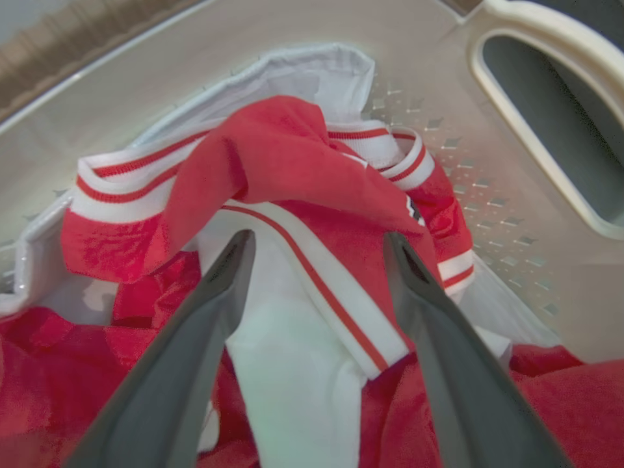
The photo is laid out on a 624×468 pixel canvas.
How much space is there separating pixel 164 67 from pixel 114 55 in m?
0.019

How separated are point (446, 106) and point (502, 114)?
0.023m

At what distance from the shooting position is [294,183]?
0.360 feet

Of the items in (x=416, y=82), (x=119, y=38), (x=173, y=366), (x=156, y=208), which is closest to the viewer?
(x=173, y=366)

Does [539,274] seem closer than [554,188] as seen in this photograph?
No

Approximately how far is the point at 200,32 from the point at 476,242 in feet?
0.550

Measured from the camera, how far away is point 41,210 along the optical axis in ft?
0.371

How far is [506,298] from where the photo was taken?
17.6 centimetres

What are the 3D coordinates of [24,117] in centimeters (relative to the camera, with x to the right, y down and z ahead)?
(-8.4, -3.4, 8.9)

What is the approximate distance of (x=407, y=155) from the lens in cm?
14.9

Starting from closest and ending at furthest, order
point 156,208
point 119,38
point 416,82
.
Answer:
point 119,38
point 156,208
point 416,82

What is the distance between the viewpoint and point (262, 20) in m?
0.120

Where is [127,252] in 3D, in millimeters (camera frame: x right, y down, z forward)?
(-70, 7, 118)

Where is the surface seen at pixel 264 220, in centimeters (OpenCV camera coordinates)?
(-1.9, -0.5, 12.4)

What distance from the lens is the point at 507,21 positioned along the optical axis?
0.105 m

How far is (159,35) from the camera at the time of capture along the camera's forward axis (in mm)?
102

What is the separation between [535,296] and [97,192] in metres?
0.206

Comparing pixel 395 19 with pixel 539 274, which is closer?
pixel 395 19

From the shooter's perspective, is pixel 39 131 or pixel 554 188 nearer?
pixel 39 131

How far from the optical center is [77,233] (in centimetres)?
11.2

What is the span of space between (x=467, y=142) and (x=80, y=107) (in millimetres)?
155

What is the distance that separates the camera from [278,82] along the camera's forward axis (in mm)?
143

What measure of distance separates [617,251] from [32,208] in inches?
9.04
